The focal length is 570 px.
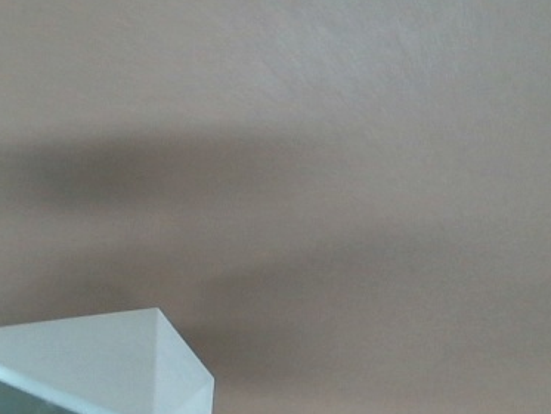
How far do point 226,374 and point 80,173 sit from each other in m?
0.113

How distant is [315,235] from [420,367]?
8.0 cm

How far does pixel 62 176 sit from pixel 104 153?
21mm

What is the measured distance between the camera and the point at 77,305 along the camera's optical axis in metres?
0.253

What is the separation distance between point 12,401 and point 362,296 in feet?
0.498

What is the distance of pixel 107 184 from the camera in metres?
0.245

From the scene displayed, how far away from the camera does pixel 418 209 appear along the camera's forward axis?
9.99 inches

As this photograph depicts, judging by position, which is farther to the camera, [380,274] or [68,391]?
[380,274]

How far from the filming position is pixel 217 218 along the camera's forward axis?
0.250 m

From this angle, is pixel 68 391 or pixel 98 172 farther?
pixel 98 172

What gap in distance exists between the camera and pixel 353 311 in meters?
0.260

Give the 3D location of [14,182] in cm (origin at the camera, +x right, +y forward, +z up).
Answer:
(-11.4, 24.3, 1.1)

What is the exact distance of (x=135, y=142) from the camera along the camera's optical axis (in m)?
0.243

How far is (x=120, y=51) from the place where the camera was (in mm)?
237

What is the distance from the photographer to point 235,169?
24.7 cm

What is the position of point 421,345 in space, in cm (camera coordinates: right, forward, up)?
(6.7, 26.4, -6.4)

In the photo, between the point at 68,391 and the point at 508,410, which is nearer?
the point at 68,391

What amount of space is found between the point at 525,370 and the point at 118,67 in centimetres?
22.7

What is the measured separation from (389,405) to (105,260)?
14.8 cm

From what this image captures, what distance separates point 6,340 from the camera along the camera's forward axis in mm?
150

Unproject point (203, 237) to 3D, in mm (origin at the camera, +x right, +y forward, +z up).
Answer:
(-32, 251, -14)
